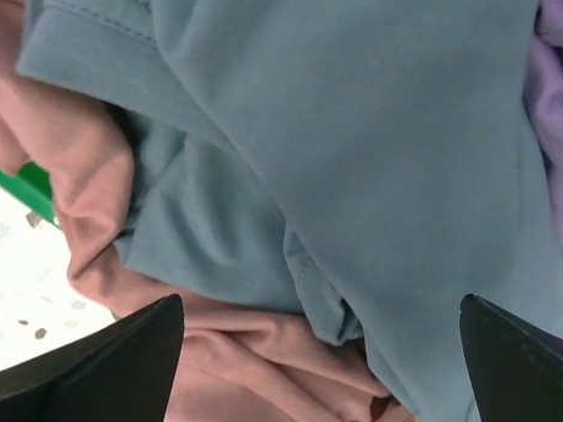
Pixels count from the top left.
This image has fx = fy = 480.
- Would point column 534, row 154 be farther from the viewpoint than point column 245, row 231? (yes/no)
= no
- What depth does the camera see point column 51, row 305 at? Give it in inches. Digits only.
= 12.2
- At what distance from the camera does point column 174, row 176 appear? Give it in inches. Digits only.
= 6.9
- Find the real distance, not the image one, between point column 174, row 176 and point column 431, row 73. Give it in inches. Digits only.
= 3.7
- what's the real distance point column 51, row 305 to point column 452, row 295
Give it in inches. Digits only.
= 10.0
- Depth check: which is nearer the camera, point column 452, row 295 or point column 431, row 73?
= point column 431, row 73
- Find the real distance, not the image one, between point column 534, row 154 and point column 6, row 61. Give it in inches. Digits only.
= 6.3
